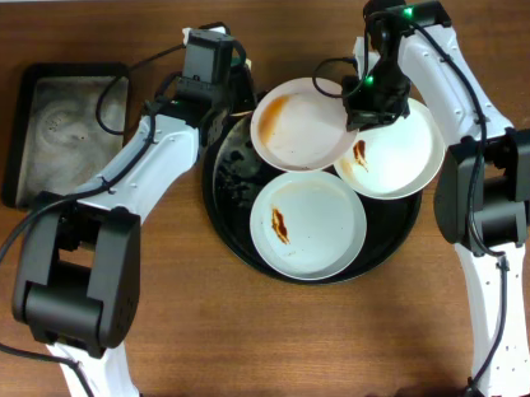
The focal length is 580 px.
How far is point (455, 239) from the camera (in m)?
0.636
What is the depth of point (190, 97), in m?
0.713
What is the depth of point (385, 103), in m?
0.853
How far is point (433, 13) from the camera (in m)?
0.716
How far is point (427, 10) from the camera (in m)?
0.720
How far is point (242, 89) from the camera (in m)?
0.828
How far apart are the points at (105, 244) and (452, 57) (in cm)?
43.5
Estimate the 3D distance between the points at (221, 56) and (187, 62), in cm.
4.2
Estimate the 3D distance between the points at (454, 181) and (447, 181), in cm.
1.8
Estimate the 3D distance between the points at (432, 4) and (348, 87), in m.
0.188
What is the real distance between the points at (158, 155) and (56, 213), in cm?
12.6
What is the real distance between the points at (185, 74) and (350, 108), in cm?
26.6
